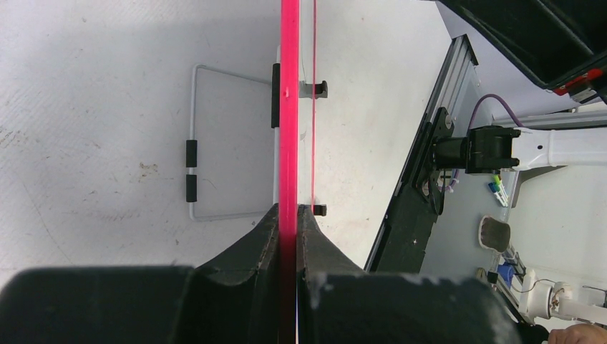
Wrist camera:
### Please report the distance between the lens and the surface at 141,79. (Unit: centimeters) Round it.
Estimated at 27 cm.

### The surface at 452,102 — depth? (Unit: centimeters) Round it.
It's about 68 cm away.

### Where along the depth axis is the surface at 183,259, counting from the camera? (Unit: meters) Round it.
0.30 m, roughly.

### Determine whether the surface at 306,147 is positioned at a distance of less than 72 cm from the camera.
yes

